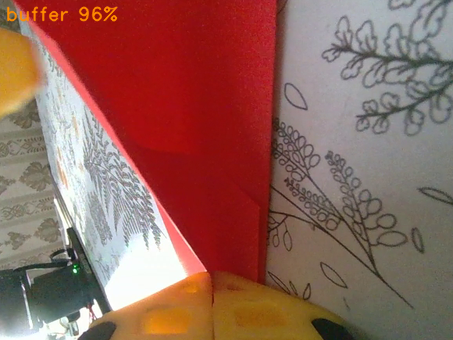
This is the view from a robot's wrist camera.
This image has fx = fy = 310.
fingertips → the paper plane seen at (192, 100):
5.6 centimeters.
